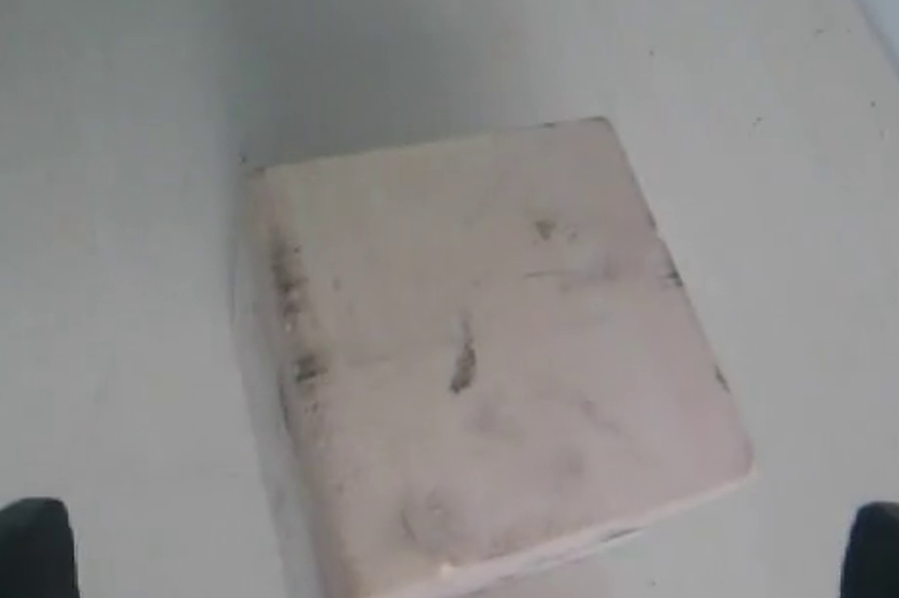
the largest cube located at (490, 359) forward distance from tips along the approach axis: 5.0 cm
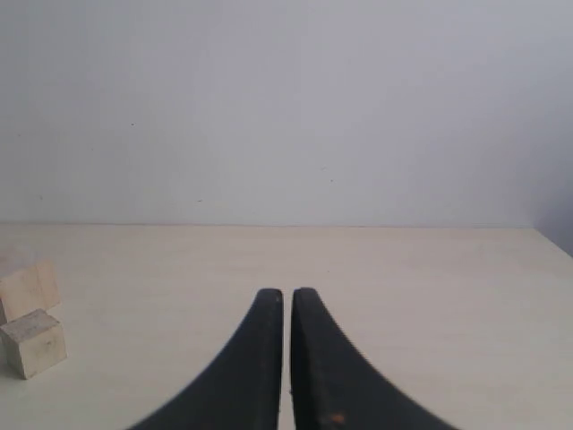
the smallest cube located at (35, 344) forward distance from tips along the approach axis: 23.0 cm
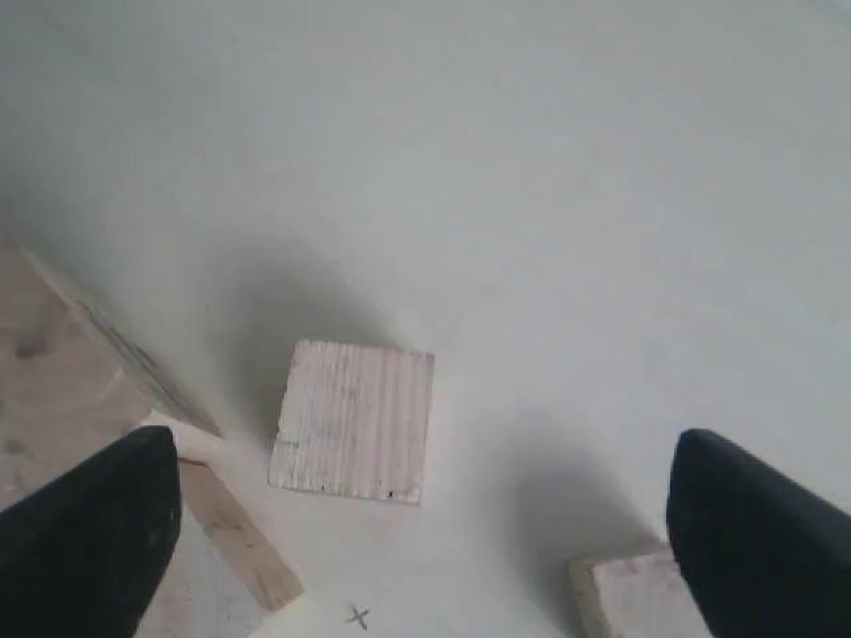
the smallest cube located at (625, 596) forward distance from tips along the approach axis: 6.2 cm
